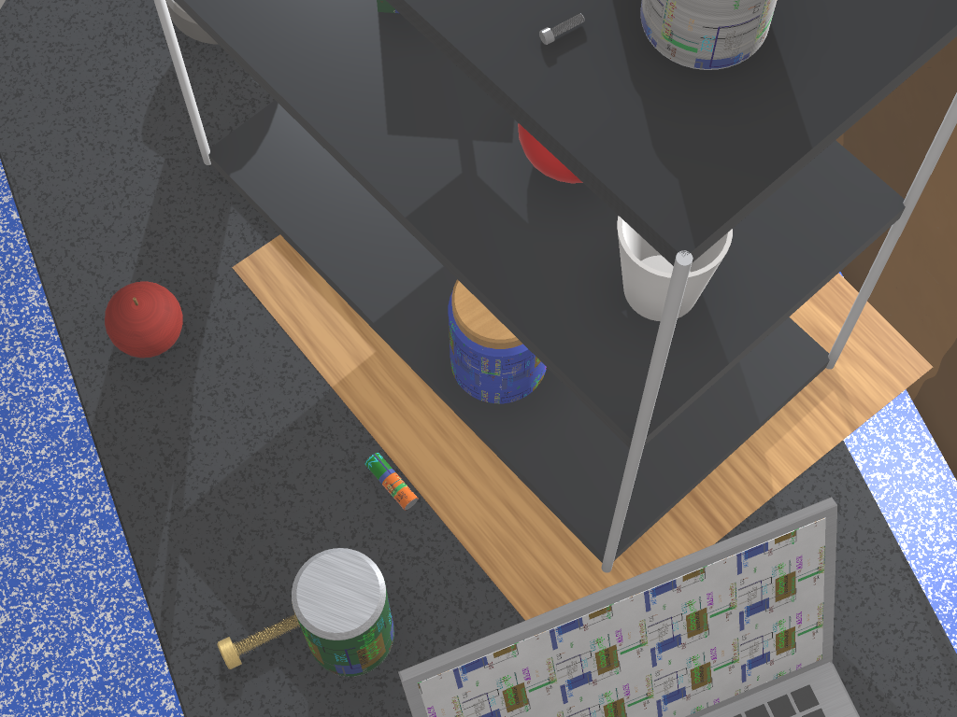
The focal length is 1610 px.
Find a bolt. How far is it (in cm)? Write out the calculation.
Location: (560, 29)
Opposite edges: (540, 39), (583, 17)
Span in the image = √((583 − 540)² + (39 − 17)²) = 48 px
Real span ≈ 2.6 cm
Depth = focal length × real span ÷ span in the image = 1610 × 2.6 ÷ 48 = 87.2 cm
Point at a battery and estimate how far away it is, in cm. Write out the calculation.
Location: (391, 481)
Opposite edges: (370, 457), (412, 505)
Span in the image = √((412 − 370)² + (505 − 457)²) = 64 px
Real span ≈ 5.1 cm
Depth = focal length × real span ÷ span in the image = 1610 × 5.1 ÷ 64 = 128.3 cm
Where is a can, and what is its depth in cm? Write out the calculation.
Location: (344, 611)
Opposite edges: (299, 621), (388, 603)
Span in the image = √((388 − 299)² + (621 − 603)²) = 91 px
Real span ≈ 6.2 cm
Depth = focal length × real span ÷ span in the image = 1610 × 6.2 ÷ 91 = 109.7 cm
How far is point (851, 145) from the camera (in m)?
1.869
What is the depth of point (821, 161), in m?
1.085
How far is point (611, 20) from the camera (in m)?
0.825
